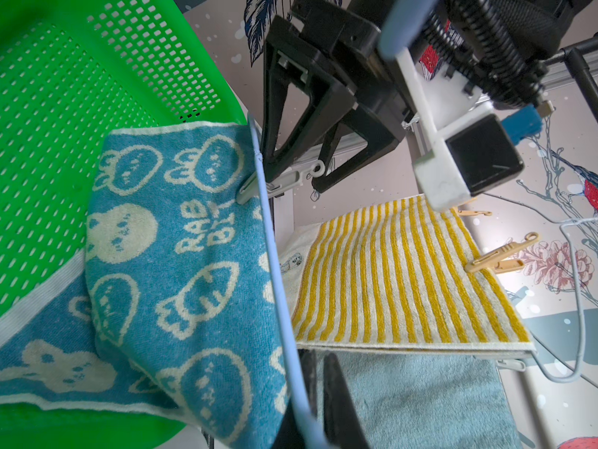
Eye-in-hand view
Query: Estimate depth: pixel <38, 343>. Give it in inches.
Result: Pixel <38, 343> is at a depth of 8.2 inches.
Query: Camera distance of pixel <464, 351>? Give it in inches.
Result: The distance between the lens and pixel <464, 351> is 8.9 inches.
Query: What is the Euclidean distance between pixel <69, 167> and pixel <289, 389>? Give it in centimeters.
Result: The segment joining pixel <69, 167> and pixel <289, 389> has a length of 29.4 centimeters.
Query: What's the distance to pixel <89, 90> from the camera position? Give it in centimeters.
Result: Pixel <89, 90> has a depth from the camera of 28.7 centimeters.
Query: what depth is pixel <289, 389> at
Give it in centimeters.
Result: Along the camera's viewing axis, pixel <289, 389> is 7.7 centimeters out.
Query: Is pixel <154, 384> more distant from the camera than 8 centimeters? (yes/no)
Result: yes
